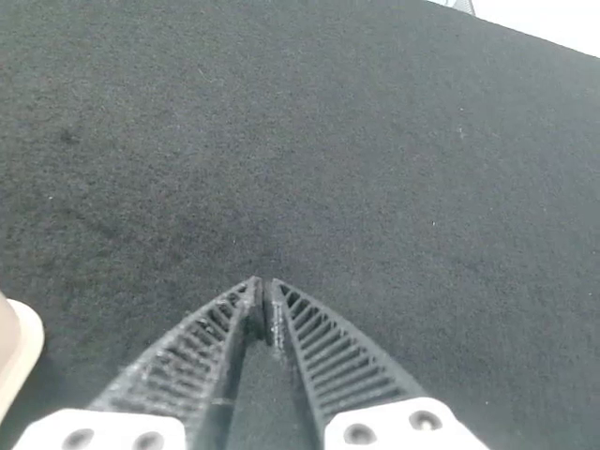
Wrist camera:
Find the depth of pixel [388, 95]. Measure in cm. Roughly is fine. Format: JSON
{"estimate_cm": 26}

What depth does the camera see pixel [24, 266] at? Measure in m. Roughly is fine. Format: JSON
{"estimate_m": 0.17}

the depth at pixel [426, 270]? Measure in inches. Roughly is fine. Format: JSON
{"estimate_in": 8}

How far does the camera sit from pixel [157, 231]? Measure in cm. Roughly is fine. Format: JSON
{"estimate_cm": 19}

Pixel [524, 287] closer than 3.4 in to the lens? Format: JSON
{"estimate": false}

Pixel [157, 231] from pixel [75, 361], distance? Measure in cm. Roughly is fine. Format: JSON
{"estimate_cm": 6}

